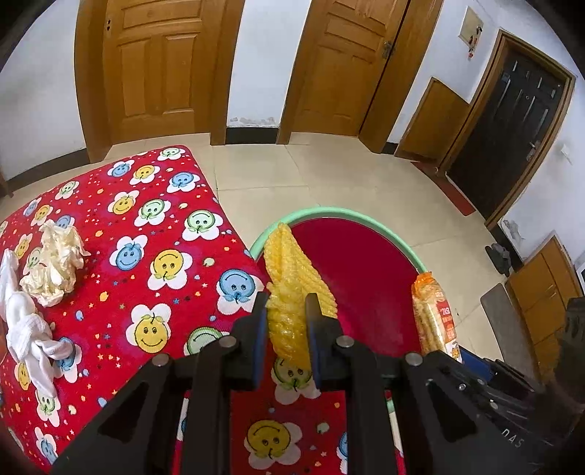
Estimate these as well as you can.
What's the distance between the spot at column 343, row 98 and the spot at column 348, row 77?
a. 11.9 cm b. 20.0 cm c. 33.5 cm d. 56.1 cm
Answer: b
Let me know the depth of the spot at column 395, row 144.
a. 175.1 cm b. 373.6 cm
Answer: a
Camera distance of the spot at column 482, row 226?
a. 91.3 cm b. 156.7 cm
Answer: b
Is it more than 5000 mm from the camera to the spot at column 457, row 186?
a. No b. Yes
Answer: a
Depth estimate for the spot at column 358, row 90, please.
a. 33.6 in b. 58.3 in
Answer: b
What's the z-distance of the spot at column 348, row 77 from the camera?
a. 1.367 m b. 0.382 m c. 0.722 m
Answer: a
